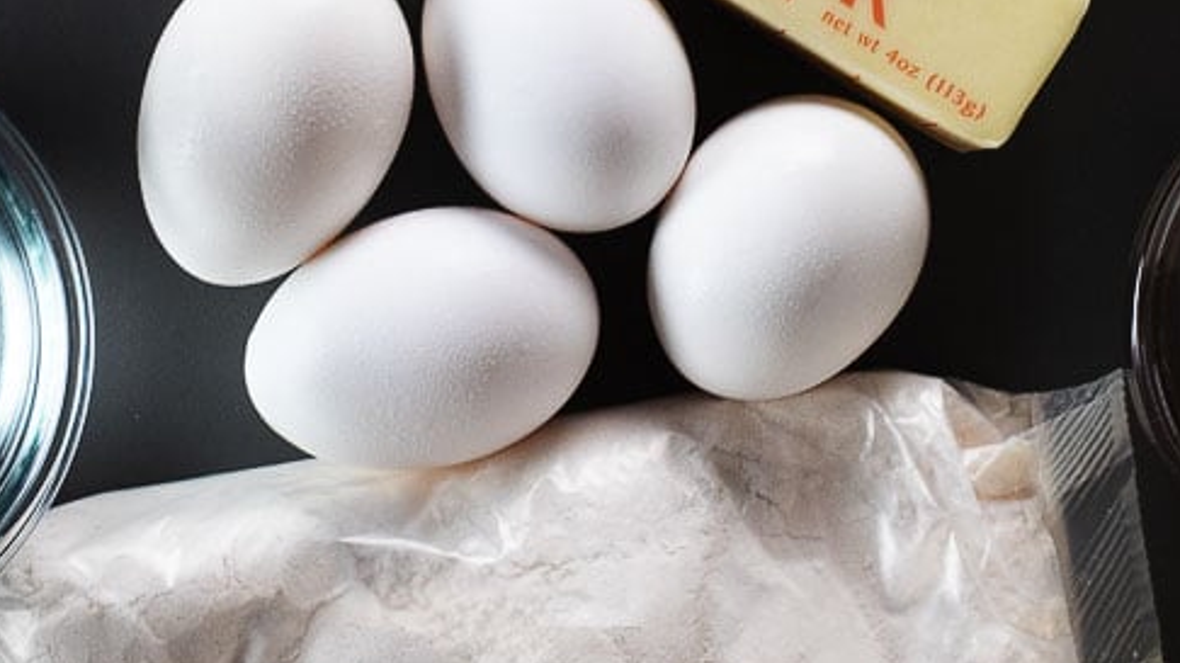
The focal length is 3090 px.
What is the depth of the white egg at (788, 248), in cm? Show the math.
Edge pixels: (790, 98), (790, 397)
Real size ≈ 4.9 cm
Size in the image = 397 − 98 = 299 px
Distance = focal length × real size ÷ size in the image = 3090 × 4.9 ÷ 299 = 50.6 cm
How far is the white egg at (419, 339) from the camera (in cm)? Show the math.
Edge pixels: (246, 339), (598, 339)
Real size ≈ 5.7 cm
Size in the image = 598 − 246 = 352 px
Distance = focal length × real size ÷ size in the image = 3090 × 5.7 ÷ 352 = 50.0 cm
